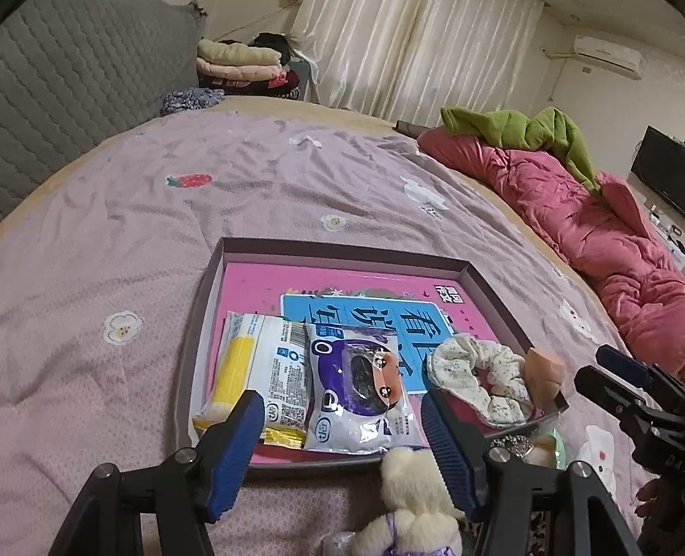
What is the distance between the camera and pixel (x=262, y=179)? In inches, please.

17.2 in

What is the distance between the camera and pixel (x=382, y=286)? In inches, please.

13.1 in

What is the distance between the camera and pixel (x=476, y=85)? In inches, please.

92.7 in

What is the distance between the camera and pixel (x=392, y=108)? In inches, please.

96.6 in

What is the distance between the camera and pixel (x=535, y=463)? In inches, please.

5.1 in

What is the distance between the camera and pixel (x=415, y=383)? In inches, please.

9.0 in

